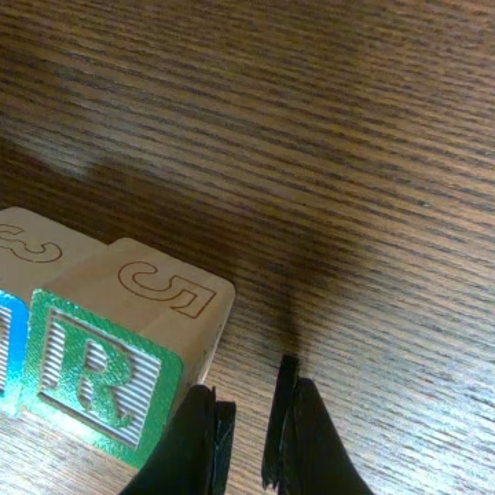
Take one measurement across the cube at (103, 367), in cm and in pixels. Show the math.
True size ≈ 4.0 cm
Endpoints: (74, 431), (158, 252)
Size in pixels = √((158 - 74)² + (431 - 252)²) = 198 px
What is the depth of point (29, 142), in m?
0.11
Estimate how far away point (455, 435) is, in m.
0.10
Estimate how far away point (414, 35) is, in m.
0.07
